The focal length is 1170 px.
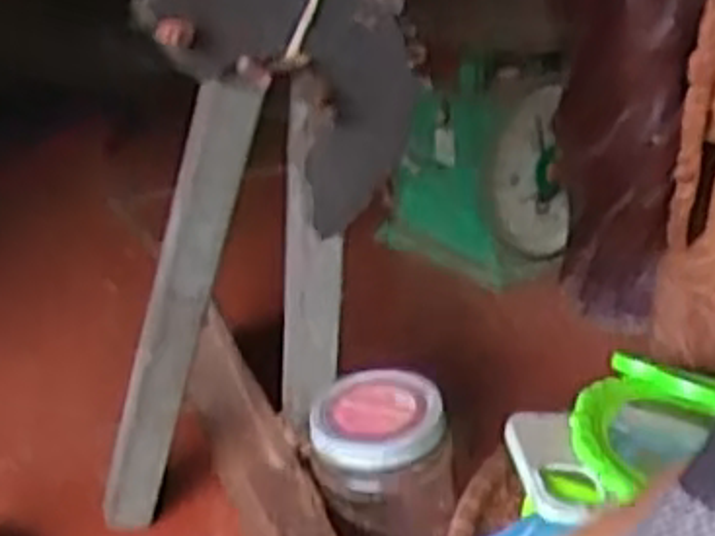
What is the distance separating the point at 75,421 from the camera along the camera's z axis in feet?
2.456

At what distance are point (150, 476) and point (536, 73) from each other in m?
0.416

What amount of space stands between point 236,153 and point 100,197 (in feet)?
1.562

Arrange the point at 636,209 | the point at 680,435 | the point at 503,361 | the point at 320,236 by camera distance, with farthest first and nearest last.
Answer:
1. the point at 503,361
2. the point at 636,209
3. the point at 680,435
4. the point at 320,236

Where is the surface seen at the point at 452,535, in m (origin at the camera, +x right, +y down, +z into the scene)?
(0.050, 0.141, 0.620)

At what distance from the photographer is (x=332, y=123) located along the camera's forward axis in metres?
0.554

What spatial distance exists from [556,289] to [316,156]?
37.8 cm

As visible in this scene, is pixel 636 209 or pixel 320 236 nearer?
pixel 320 236

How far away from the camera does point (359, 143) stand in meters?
0.567

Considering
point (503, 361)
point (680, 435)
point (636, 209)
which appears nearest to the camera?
point (680, 435)

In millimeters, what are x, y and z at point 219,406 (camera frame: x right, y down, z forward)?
(-86, 86, 722)

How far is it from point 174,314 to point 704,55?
1.149 feet

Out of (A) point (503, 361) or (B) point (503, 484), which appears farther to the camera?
(A) point (503, 361)

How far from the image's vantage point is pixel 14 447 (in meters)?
0.735

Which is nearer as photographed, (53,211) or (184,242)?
(184,242)

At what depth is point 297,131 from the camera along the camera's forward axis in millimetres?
570

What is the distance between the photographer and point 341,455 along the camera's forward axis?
0.595 metres

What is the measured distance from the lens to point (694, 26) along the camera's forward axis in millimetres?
726

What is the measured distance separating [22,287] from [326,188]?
1.235ft

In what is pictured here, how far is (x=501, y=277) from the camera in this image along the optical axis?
90.1 cm

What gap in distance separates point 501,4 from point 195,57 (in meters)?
0.484

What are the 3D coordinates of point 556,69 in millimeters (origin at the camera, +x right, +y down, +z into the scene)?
(148, -149, 883)

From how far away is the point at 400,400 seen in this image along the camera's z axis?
0.627 m
